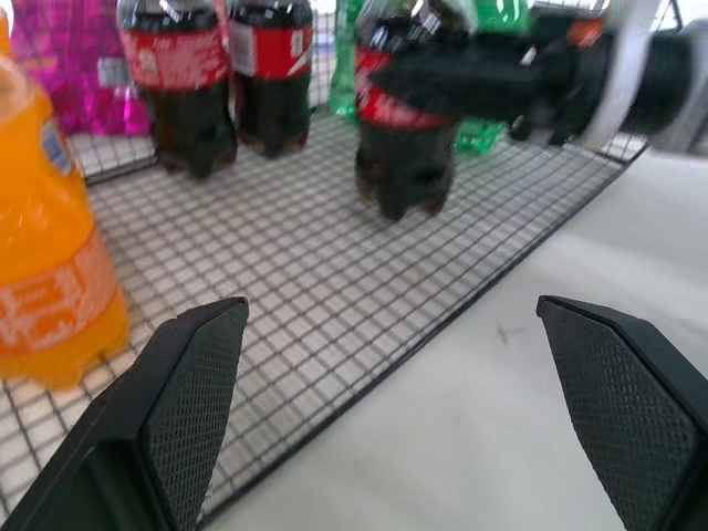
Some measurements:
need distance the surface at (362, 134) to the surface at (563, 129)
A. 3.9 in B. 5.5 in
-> A. 3.9 in
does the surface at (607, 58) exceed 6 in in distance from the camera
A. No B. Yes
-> B. Yes
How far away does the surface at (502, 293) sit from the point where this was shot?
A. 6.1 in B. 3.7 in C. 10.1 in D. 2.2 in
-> C. 10.1 in
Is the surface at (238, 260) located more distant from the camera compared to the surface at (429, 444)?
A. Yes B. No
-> A. Yes
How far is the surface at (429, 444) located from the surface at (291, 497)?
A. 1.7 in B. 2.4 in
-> B. 2.4 in
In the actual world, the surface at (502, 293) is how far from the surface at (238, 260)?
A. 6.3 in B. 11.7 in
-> A. 6.3 in
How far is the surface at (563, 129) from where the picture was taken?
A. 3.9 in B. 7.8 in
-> B. 7.8 in
